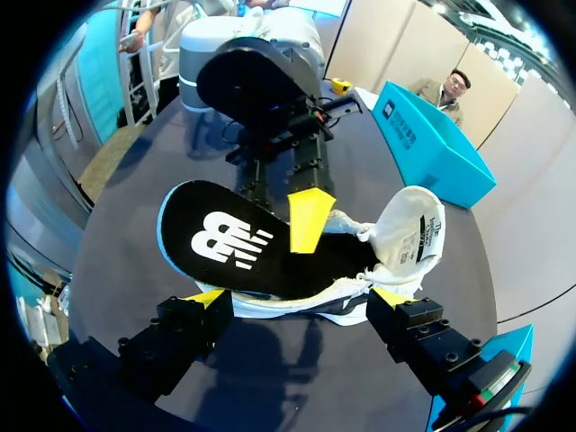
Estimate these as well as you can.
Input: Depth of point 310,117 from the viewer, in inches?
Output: 4.5 in.
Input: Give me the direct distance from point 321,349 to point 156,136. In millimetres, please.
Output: 508 mm.
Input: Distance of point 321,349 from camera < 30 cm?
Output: Yes.
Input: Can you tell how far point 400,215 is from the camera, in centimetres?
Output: 13.2 cm.
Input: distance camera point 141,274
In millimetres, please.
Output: 180 mm.
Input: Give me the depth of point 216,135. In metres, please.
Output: 0.334 m.
